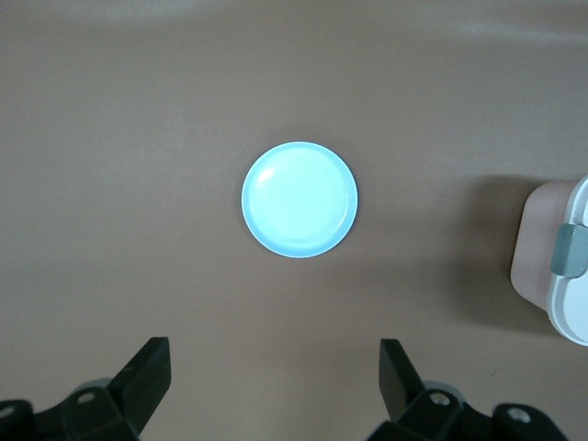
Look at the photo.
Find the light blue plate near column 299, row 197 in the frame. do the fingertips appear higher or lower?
lower
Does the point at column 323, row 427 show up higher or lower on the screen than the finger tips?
lower
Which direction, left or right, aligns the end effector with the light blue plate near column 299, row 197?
right
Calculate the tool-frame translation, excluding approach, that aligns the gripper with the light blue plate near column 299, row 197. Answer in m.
right by 0.01, up by 0.07
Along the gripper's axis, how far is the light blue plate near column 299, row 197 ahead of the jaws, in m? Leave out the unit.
0.43
